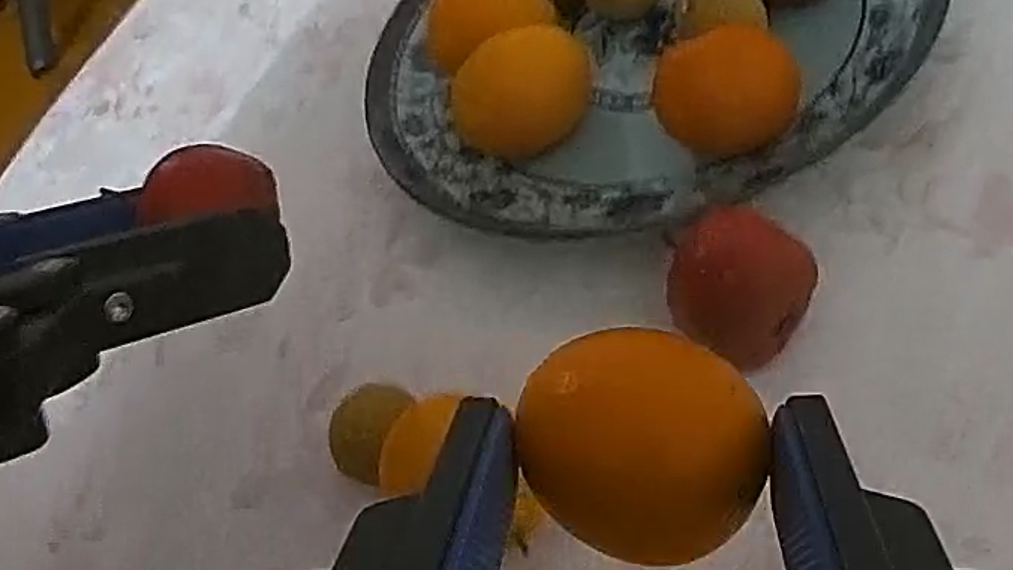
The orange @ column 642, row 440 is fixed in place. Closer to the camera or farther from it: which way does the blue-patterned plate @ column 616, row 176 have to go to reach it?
Closer.

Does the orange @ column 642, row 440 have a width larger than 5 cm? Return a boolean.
False

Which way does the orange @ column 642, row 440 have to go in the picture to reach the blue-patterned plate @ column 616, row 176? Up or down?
Up.

